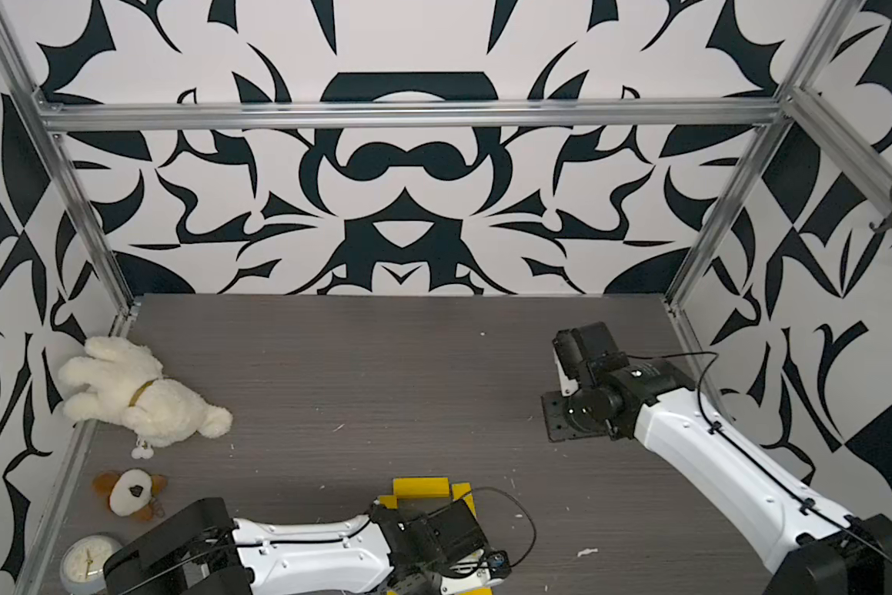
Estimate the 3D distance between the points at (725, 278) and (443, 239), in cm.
54.4
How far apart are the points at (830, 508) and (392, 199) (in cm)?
83.5
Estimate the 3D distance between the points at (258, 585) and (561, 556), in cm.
58.0
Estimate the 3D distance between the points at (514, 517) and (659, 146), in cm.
68.6
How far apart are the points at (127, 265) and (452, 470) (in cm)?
77.2
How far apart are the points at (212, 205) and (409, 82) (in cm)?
42.9
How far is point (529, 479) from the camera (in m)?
0.970
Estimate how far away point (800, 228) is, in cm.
92.6
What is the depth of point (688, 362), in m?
1.169
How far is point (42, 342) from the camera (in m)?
0.980
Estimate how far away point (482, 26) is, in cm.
85.7
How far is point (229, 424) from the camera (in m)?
1.027
